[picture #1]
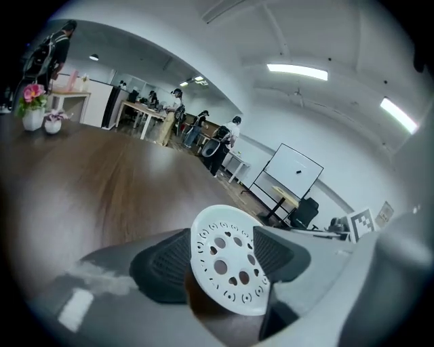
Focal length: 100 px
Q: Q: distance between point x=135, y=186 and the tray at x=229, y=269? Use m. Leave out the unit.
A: 0.27
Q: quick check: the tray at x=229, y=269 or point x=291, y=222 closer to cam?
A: tray at x=229, y=269
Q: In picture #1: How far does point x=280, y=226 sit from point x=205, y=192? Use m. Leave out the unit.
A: 2.53
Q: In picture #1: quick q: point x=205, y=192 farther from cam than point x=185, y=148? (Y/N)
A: N
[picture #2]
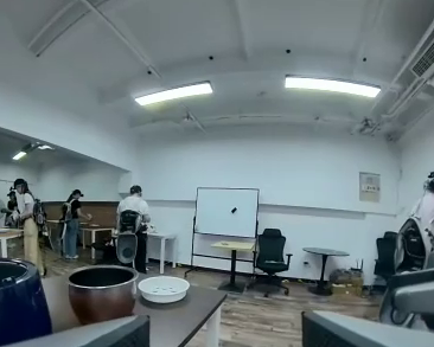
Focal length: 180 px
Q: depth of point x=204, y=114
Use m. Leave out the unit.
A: 3.55
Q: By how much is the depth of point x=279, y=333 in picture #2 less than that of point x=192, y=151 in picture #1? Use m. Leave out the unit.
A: 2.41
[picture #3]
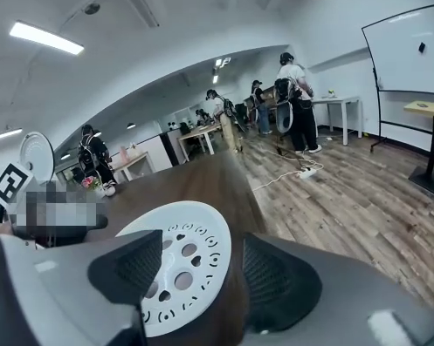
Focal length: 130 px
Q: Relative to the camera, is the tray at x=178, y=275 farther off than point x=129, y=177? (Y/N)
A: N
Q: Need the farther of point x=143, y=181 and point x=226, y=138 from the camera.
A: point x=226, y=138
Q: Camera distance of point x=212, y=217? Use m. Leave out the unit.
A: 0.21
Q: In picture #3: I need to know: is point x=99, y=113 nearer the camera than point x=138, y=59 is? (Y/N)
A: N
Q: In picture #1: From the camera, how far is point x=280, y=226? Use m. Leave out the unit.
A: 2.07
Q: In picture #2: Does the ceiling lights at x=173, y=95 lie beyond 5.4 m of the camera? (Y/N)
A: N
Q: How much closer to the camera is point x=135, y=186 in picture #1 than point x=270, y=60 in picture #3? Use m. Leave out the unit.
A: 2.93
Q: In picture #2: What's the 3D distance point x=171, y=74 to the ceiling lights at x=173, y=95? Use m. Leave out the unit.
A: 0.55
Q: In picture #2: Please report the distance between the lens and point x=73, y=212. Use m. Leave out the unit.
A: 3.36
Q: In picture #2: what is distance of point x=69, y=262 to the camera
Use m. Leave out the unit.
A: 2.79
